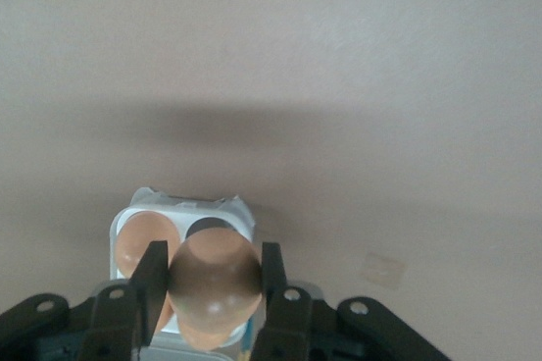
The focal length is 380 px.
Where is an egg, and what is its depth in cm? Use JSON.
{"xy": [214, 268], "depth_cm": 14.3}
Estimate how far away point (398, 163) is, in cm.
27.2
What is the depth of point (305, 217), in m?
0.285
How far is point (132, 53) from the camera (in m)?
0.287
